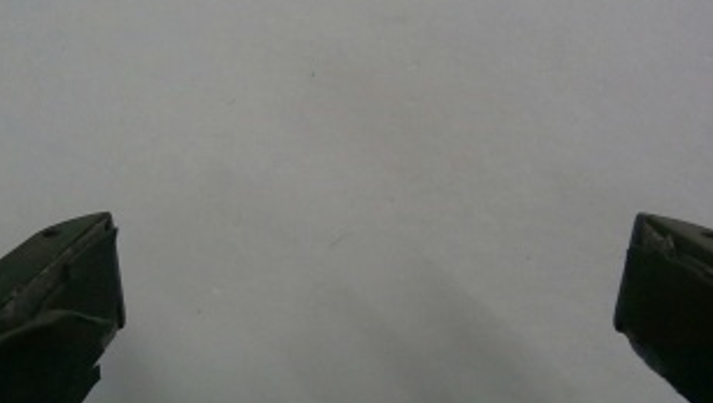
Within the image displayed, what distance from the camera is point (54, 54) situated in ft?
0.551

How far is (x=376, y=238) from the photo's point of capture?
146 millimetres

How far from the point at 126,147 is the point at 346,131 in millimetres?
69

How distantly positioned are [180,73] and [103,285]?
10.5 cm

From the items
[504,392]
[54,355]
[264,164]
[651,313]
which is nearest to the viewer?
[54,355]

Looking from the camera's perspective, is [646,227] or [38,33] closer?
[646,227]

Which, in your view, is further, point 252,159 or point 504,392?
point 252,159

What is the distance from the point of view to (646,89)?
0.548 ft

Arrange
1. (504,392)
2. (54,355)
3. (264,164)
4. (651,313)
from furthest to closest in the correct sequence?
1. (264,164)
2. (504,392)
3. (651,313)
4. (54,355)

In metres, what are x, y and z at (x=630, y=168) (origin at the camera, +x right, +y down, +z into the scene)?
(0.081, -0.010, 0.157)

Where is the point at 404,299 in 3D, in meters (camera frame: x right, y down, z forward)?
(0.013, 0.027, 0.140)

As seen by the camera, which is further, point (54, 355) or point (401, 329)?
point (401, 329)

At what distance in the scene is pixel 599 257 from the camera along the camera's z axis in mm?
146

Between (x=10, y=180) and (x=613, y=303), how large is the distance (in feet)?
0.593

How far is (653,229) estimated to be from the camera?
0.085 metres

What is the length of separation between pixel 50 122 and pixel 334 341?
4.55 inches

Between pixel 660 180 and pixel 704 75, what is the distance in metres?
0.043

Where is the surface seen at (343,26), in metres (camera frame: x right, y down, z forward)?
(-0.005, -0.060, 0.174)

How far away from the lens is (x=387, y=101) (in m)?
0.163

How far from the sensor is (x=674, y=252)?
8.0 cm

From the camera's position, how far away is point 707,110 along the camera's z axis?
165 millimetres

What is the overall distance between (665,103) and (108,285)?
16.7 cm

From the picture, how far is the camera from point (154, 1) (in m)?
0.178
